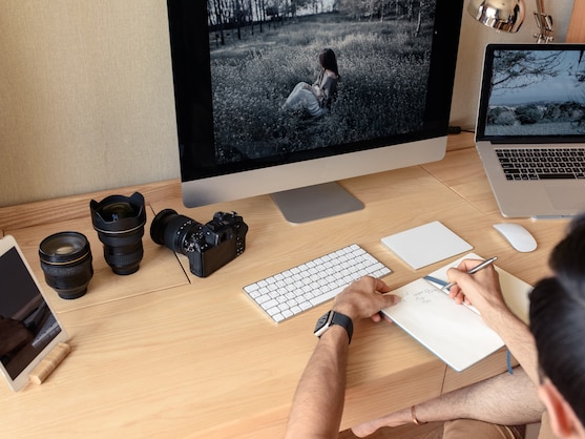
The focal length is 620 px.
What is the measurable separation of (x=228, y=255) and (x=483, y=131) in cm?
73

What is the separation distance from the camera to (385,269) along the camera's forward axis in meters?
1.19

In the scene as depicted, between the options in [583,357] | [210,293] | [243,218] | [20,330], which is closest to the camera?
[583,357]

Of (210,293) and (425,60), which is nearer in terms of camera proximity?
(210,293)

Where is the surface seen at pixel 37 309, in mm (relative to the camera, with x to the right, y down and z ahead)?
(-393, 138, 959)

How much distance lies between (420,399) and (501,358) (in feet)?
0.51

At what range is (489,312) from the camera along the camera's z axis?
104 centimetres

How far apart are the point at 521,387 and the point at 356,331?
39 cm

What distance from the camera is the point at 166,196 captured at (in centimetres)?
141

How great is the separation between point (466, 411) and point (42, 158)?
1.02 m

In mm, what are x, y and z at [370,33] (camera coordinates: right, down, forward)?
(156, -374, 1246)

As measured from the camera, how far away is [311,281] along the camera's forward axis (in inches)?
44.9

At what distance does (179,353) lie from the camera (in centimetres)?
98

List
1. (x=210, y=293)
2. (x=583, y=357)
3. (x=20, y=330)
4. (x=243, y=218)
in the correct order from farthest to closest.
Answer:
(x=243, y=218), (x=210, y=293), (x=20, y=330), (x=583, y=357)

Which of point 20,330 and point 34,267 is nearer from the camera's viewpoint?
point 20,330

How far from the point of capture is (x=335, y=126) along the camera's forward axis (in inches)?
51.2

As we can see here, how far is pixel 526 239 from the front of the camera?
1279 mm

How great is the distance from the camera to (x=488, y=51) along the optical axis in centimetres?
143

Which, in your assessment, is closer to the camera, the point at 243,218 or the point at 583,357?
the point at 583,357

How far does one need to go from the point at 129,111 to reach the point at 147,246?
11.6 inches

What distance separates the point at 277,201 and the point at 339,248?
21 centimetres

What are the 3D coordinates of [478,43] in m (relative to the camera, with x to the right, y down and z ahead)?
(0.49, -0.46, 1.62)

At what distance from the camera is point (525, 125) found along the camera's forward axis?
5.00 feet
